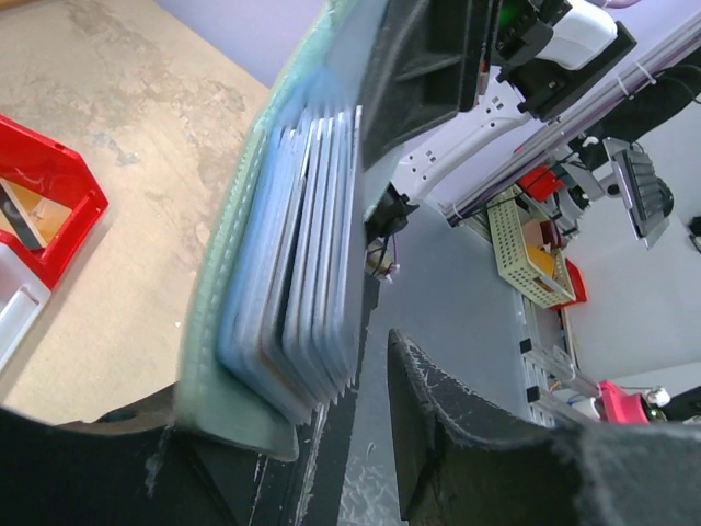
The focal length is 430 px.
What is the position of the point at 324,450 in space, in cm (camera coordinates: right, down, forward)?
(-3.7, 21.7, 50.0)

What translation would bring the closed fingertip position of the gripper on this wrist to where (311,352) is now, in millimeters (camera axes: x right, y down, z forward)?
(1, -10, -75)

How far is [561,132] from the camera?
0.811 meters

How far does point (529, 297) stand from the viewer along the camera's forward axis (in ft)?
3.372

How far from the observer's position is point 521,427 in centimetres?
7.3

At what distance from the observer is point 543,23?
0.923 feet

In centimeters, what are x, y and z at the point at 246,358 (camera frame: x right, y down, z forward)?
(-1.7, 1.4, 6.6)

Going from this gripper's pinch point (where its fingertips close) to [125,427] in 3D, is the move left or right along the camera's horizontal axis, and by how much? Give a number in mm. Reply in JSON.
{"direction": "left", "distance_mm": 27}

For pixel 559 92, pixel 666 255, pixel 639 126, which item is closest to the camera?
pixel 559 92

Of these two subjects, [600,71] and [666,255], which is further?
[666,255]

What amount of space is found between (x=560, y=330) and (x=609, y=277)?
485mm

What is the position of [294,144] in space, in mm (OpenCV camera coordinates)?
(-13, -26, 89)

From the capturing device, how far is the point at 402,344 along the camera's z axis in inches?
5.20

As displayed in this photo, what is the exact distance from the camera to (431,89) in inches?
7.32

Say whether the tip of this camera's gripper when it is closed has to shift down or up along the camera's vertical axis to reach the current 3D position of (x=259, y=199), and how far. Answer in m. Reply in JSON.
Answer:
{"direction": "up", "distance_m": 0.037}

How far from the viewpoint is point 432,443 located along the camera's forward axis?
76 millimetres

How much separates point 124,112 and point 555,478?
0.663 meters

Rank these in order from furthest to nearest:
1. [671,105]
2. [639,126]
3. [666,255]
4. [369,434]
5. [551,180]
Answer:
[666,255] > [551,180] > [639,126] > [671,105] > [369,434]

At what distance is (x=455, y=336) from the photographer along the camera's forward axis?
0.778 m

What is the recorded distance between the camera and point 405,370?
0.111 metres

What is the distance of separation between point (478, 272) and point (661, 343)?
212.5cm

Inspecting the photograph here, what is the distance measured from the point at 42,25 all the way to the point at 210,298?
70.0cm

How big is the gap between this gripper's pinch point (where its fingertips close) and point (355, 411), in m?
0.440

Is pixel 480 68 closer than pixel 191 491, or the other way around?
pixel 191 491

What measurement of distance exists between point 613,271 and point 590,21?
295.3 centimetres

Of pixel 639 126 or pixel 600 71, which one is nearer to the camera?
pixel 600 71

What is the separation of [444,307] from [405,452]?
0.713 m
